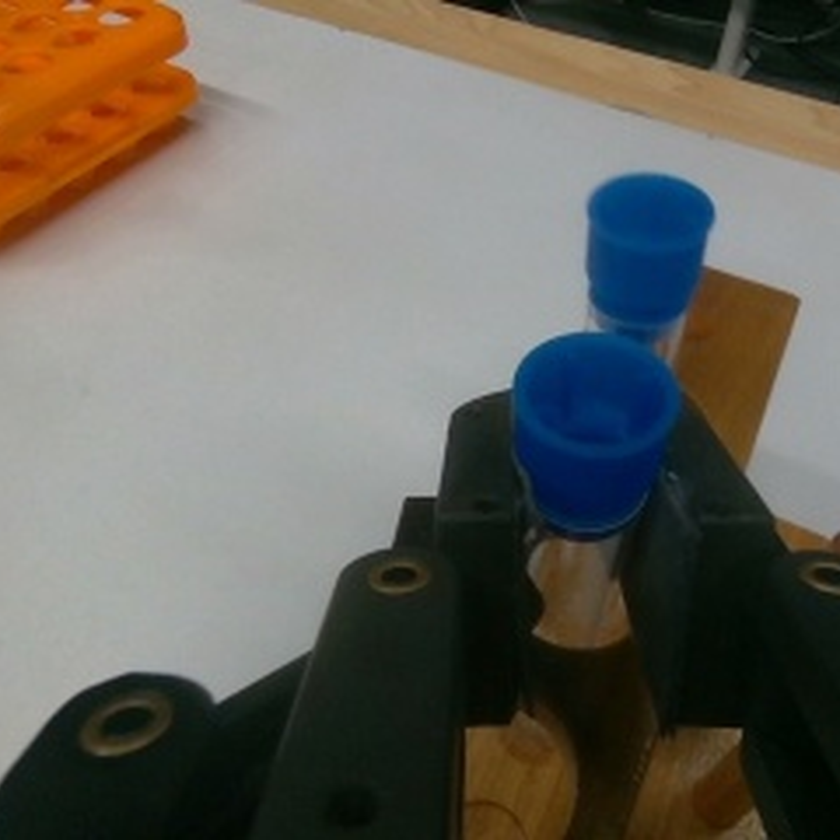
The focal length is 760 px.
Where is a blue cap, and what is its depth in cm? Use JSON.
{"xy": [649, 208], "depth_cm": 7.6}
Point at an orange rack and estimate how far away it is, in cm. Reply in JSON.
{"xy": [47, 82], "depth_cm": 26.3}
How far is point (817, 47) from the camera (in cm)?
172.2
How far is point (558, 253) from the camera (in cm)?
28.5
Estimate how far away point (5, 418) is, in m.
0.230
